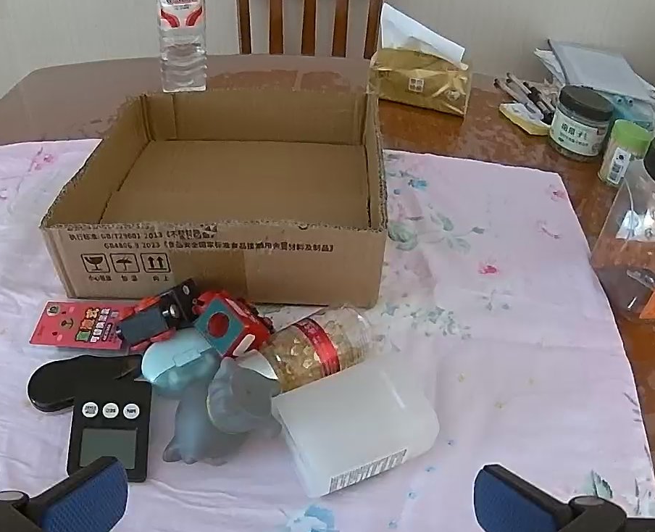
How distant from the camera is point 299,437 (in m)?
0.290

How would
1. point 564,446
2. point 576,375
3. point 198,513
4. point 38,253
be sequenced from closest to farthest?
point 198,513
point 564,446
point 576,375
point 38,253

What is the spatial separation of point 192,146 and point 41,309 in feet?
0.817

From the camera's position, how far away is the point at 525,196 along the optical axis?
1.793 feet

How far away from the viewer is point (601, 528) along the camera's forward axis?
0.240 feet

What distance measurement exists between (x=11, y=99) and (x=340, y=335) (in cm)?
70.6

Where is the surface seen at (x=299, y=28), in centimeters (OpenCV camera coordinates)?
(-6.8, -63.5, 133.8)

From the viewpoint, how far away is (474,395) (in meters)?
0.358

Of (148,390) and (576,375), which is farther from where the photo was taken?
(576,375)

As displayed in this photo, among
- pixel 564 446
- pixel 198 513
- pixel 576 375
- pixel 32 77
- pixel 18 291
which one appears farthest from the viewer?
pixel 32 77

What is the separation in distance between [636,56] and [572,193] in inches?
46.17

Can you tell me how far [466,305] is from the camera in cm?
42.3

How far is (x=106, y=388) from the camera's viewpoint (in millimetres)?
326

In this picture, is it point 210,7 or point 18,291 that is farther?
point 210,7

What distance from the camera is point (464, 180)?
55.9 cm

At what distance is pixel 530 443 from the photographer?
13.01 inches

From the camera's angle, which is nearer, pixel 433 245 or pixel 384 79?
pixel 433 245

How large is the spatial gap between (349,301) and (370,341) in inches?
1.35

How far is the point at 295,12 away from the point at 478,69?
0.537 metres

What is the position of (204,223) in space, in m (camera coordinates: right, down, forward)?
(-0.082, -0.030, 0.357)

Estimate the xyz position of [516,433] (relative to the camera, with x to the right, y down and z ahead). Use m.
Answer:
(0.129, 0.110, 0.336)

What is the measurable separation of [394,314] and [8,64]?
63.10 inches

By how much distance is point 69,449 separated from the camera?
296 mm
